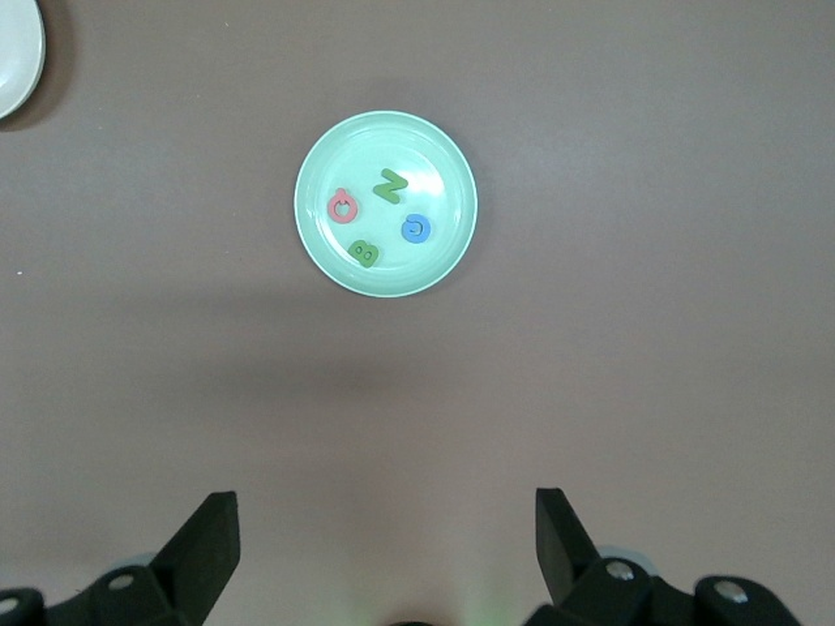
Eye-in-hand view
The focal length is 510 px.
**Should the TCP slide left or right to align with the mint green plate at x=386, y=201?
1: left
2: right**
1

**If the hand keeps moving straight where it points, how far until the fingertips are level with the mint green plate?
1: 29.2 cm
2: 60.8 cm
3: 42.1 cm**
3

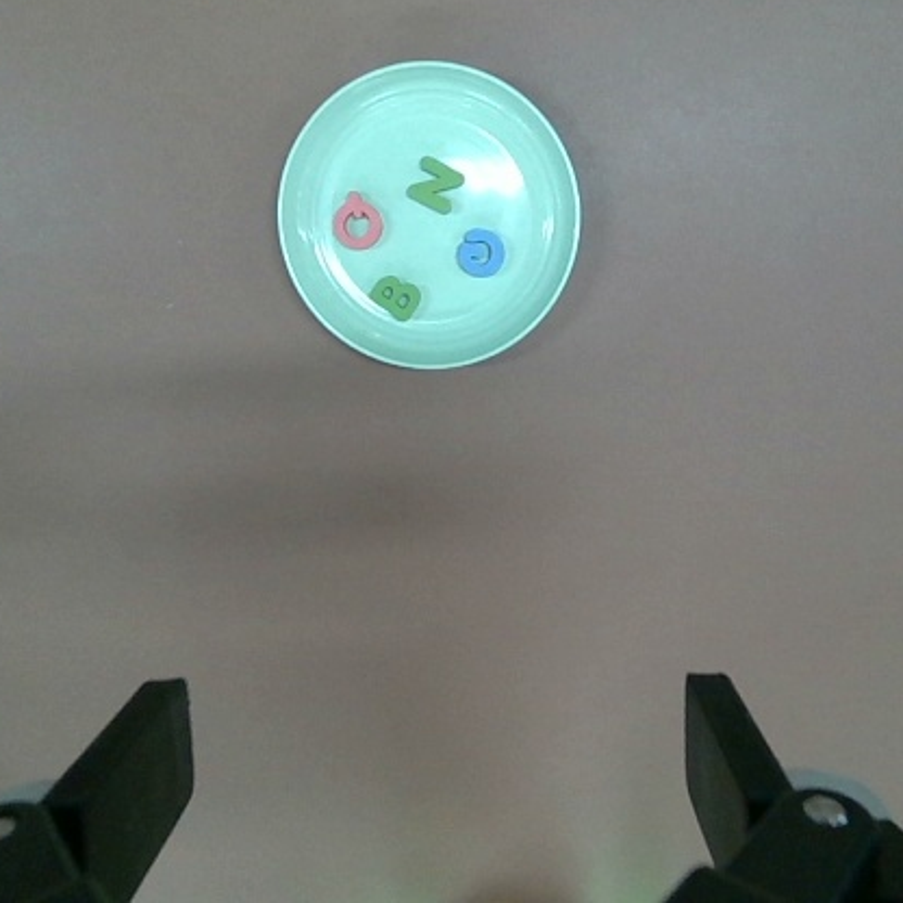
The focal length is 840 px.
**Should the TCP slide left or right to align with the mint green plate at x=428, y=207?
1: right
2: left**
2

**If the hand keeps moving straight where it points, how far until the fingertips are level with the mint green plate?
1: 42.4 cm
2: 61.5 cm
3: 89.2 cm
4: 29.2 cm**
1

